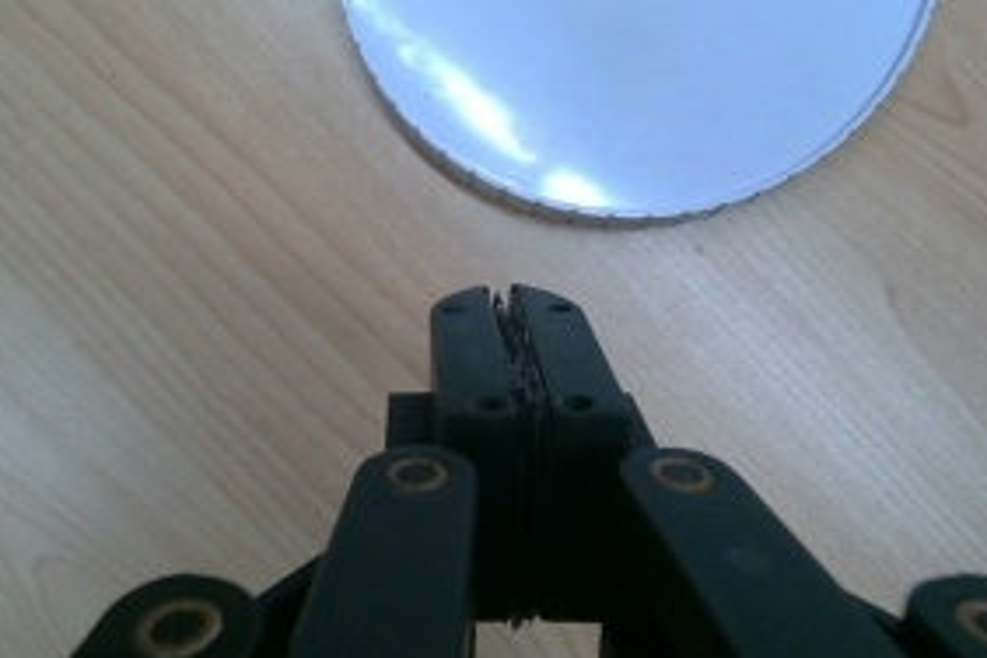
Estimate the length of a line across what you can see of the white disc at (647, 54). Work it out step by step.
Physical size ≈ 15.0 cm
Edge pixels: (362, 54), (911, 54)
Size in the image = 911 - 362 = 549 px
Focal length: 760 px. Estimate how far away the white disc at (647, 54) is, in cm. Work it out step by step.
Depth = focal length · physical size / size in the image = 760 · 15.0 / 549 = 20.8 cm
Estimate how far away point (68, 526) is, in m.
0.232
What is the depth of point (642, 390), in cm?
21.9
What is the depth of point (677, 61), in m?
0.212
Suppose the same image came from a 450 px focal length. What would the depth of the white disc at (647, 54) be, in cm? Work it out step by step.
Depth = focal length · physical size / size in the image = 450 · 15.0 / 549 = 12.3 cm
